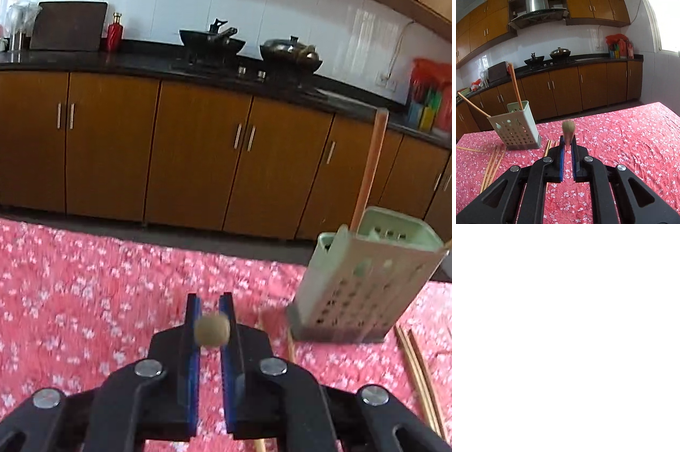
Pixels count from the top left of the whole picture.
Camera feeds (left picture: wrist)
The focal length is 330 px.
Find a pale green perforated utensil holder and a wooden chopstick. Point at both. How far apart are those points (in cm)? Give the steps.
Pale green perforated utensil holder: at (366, 280), depth ~ 29.1 cm
Wooden chopstick: at (210, 329), depth ~ 9.1 cm
Offset in the image plane ~ 15.3 cm
Depth offset = 29.1 - 9.1 = 20.0 cm
Total distance = sqrt(offset in the image plane**2 + depth offset**2) = sqrt(15.3**2 + 20.0**2) = 25.2 cm
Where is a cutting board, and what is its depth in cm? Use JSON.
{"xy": [68, 26], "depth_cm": 144.8}
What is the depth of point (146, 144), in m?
1.347
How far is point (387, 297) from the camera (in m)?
0.307
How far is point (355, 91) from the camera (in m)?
1.817
